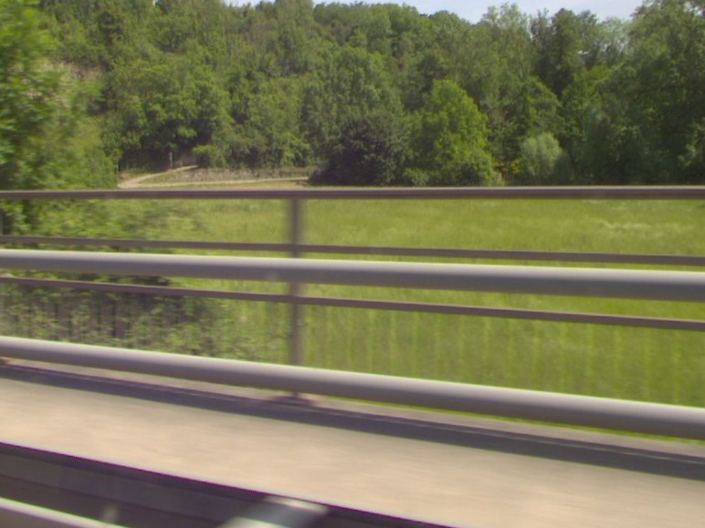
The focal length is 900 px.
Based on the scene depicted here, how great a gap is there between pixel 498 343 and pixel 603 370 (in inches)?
127

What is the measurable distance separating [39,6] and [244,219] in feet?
164

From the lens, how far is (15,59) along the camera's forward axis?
37.7ft

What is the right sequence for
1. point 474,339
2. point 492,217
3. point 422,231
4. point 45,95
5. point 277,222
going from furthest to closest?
point 492,217
point 277,222
point 422,231
point 474,339
point 45,95

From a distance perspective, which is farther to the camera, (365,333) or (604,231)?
(604,231)

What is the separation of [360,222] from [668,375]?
4022cm

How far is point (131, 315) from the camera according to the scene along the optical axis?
10113 millimetres

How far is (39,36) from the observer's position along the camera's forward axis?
440 inches

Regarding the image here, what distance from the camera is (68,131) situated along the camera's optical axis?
1191 cm

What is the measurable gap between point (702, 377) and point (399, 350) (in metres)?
7.04

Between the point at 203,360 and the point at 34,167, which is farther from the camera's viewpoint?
the point at 34,167

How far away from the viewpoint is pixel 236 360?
10381 mm

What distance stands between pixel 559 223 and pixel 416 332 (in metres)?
35.5

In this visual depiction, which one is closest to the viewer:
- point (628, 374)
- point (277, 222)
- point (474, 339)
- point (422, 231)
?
point (628, 374)

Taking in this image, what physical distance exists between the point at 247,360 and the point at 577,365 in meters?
14.5

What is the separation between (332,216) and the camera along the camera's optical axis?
209 ft

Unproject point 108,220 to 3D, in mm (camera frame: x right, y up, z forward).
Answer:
(-2958, 498, 10529)

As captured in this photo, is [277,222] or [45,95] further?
[277,222]

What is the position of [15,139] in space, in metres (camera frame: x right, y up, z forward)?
(-4.56, 1.60, 11.60)

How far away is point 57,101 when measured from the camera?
37.5 ft

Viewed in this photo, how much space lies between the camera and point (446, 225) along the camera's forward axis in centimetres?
5846

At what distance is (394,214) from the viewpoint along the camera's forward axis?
6719 cm

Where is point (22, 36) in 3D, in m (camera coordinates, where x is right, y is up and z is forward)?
(-4.49, 2.97, 11.58)
